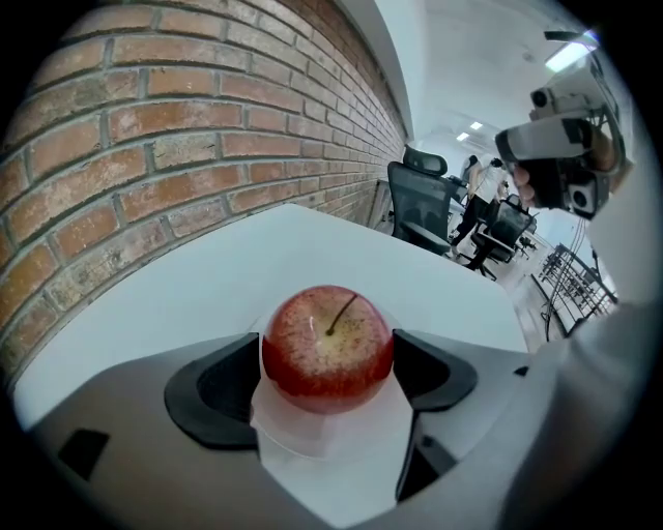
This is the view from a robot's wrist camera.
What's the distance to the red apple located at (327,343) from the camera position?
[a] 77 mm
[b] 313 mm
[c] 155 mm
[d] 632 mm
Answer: [a] 77 mm
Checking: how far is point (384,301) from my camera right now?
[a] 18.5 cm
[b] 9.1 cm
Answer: [a] 18.5 cm
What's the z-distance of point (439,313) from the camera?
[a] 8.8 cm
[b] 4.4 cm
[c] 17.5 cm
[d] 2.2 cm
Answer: [c] 17.5 cm
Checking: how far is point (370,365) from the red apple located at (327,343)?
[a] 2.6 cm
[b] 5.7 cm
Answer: [a] 2.6 cm
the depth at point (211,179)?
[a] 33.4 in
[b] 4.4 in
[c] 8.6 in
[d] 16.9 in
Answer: [c] 8.6 in
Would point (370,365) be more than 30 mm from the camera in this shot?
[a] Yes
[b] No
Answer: [a] Yes
